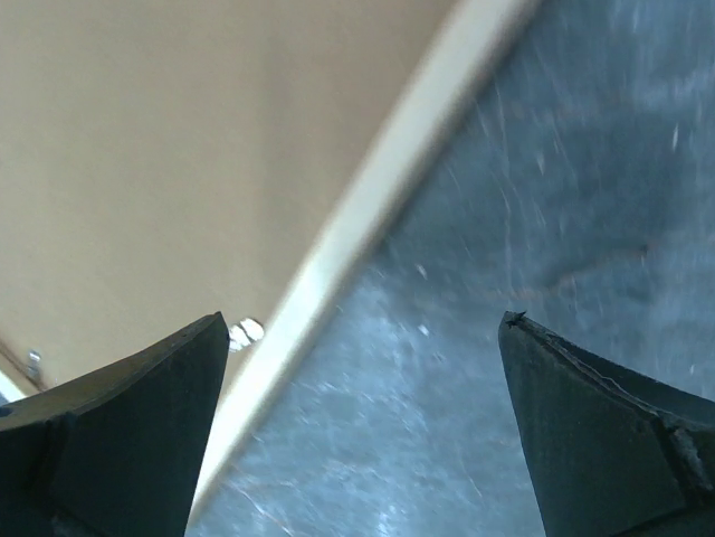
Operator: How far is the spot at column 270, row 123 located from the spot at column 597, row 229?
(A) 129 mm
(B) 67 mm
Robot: (A) 129 mm
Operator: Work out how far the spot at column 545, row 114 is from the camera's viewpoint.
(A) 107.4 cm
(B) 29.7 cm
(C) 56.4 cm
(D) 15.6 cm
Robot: (D) 15.6 cm
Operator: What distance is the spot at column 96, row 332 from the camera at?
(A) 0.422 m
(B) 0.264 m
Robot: (B) 0.264 m
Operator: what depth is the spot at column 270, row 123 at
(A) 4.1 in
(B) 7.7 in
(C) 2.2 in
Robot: (B) 7.7 in
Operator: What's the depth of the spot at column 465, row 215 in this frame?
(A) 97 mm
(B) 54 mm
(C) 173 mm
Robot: (C) 173 mm
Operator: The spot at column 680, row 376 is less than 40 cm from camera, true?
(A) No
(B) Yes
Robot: (B) Yes
